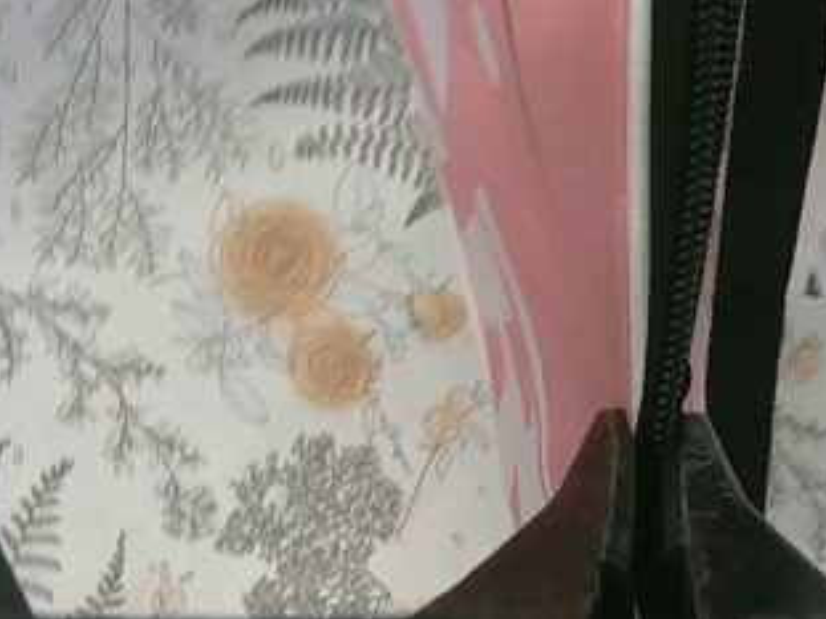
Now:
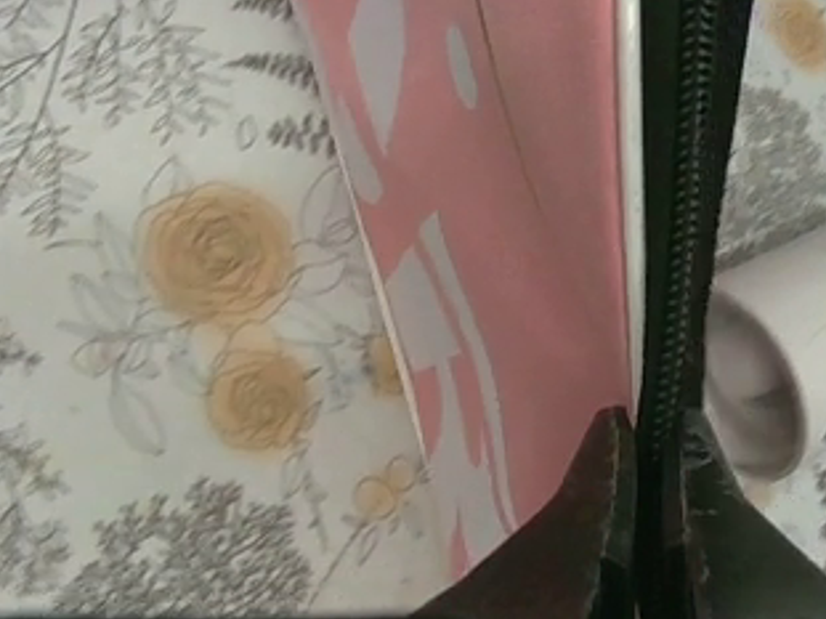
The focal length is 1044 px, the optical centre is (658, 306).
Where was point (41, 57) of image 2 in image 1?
[113, 142]
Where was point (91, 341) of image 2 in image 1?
[197, 348]
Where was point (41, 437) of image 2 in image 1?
[178, 425]
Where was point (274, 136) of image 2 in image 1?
[299, 152]
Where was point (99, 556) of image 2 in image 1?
[239, 505]
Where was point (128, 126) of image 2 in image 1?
[187, 176]
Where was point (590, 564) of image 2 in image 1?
on the gripper
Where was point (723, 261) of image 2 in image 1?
hidden
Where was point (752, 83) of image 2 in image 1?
out of view
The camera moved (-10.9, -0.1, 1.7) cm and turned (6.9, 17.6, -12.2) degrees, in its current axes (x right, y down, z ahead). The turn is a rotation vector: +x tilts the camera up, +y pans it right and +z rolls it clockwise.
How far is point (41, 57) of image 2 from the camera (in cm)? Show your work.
Same point in image 1: (113, 142)
Lens distortion: too large to triangulate
Estimated depth ≈ 26.8 cm
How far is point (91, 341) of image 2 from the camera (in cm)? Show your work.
Same point in image 1: (197, 348)
Lens distortion: small
Corrected for the turn = (197, 348) rotated by (-6.9, -17.6, 12.2) degrees = (-280, 337)
Disparity in x = -280 - 91 = -371 px
Pixels from centre = -280 - 658 = -938 px
Depth = (focal length * move right - pixels from centre * move ahead) / disparity = (1044 * (-10.9) - (-938) * 1.7) / (-371) = (-11379.6 - (-1594.6)) / (-371) = -9785 / (-371) = 26.4 cm
